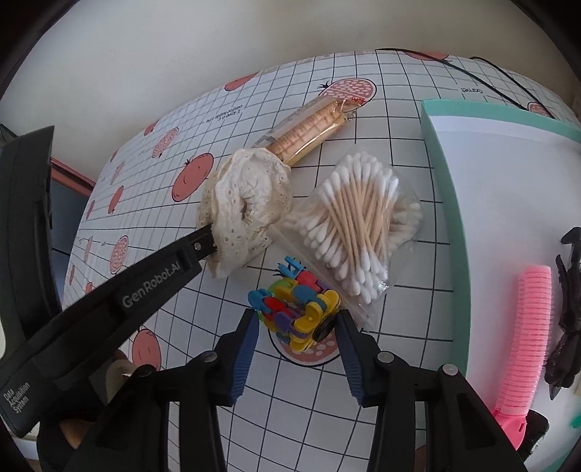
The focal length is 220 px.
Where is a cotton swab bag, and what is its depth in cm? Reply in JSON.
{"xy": [358, 224], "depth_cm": 11.3}
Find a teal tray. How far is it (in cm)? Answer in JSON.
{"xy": [443, 187], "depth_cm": 11.1}
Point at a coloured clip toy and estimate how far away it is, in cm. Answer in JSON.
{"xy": [296, 309], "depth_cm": 11.0}
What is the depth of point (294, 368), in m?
0.130
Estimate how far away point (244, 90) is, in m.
0.260
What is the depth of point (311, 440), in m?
0.109
